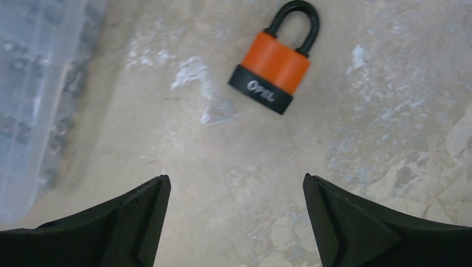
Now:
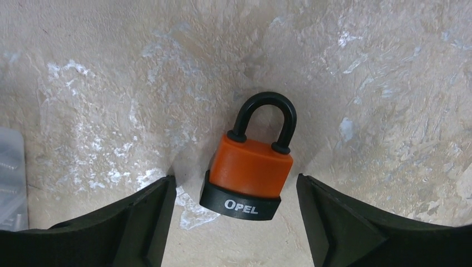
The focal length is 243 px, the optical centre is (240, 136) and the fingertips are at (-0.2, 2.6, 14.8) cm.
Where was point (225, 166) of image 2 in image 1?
[255, 52]
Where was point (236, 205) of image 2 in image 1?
[257, 87]
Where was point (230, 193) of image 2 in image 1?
[254, 75]
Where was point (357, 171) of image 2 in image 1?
[361, 101]
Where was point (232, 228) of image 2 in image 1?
[244, 134]
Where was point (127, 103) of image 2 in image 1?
out of view
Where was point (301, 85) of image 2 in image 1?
[328, 6]
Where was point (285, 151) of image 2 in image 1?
[305, 53]
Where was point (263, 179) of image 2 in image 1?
[283, 72]
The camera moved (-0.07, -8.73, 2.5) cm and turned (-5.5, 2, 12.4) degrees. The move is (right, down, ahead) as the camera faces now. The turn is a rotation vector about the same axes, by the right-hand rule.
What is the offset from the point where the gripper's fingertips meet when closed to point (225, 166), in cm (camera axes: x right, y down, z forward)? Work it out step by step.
Match in image 1: (255, 52)
Lens distortion: small
Without the rotation = (255, 52) rotated by (5.5, -2, -12.4) degrees = (225, 25)
Disparity in y = 25 - 166 = -141 px
Pixels from centre = 25 - 136 = -111 px
Depth = (focal length * move down - pixels from centre * move ahead) / disparity = (243 * (-8.73) - (-111) * 2.5) / (-141) = (-2121.39 - (-277.5)) / (-141) = -1843.89 / (-141) = 13.1 cm
Right of the camera = (x - centre x) * depth / focal length = (225 - 240) * 13.1 / 243 = -0.8 cm
Down from the camera = (y - centre y) * depth / focal length = (166 - 136) * 13.1 / 243 = 1.6 cm
From the fingertips = (right, down, depth) - fingertips = (-0.8, 1.6, 13.1) - (-0.2, 2.6, 14.8) = (-0.6, -1.0, -1.7) cm
Between the fingers? no
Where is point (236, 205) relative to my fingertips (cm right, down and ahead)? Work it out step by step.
Match in image 1: (257, 87)
Lens distortion: small
Without the rotation = (257, 87) rotated by (5.5, -2, -12.4) degrees = (235, 61)
Disparity in y = 61 - 205 = -144 px
Pixels from centre = 61 - 136 = -75 px
Depth = (focal length * move down - pixels from centre * move ahead) / disparity = (243 * (-8.73) - (-75) * 2.5) / (-144) = (-2121.39 - (-187.5)) / (-144) = -1933.89 / (-144) = 13.4 cm
Right of the camera = (x - centre x) * depth / focal length = (236 - 240) * 13.4 / 243 = -0.2 cm
Down from the camera = (y - centre y) * depth / focal length = (205 - 136) * 13.4 / 243 = 3.8 cm
From the fingertips = (right, down, depth) - fingertips = (-0.2, 3.8, 13.4) - (-0.2, 2.6, 14.8) = (0.0, 1.2, -1.4) cm
Between the fingers? yes
